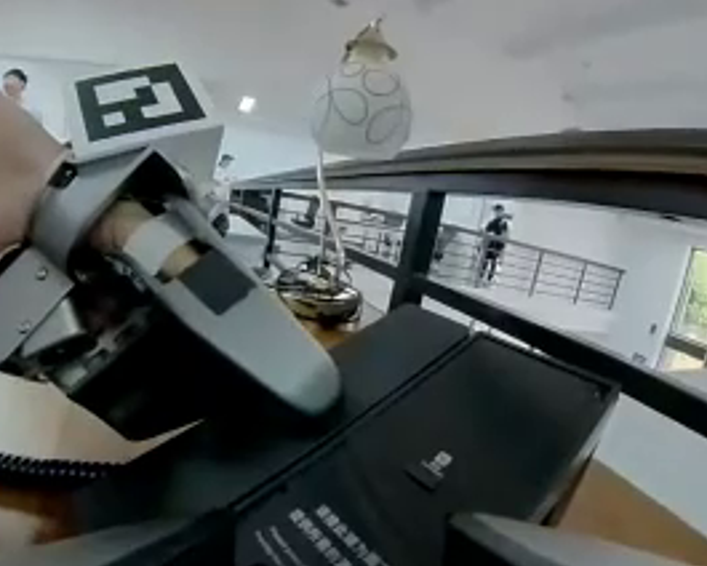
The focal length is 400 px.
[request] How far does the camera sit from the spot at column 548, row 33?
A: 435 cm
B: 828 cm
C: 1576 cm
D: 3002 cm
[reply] A
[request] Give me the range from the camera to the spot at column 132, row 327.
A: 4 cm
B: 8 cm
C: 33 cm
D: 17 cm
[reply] D
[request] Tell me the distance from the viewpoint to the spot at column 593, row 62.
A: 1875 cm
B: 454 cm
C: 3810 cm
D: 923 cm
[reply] B
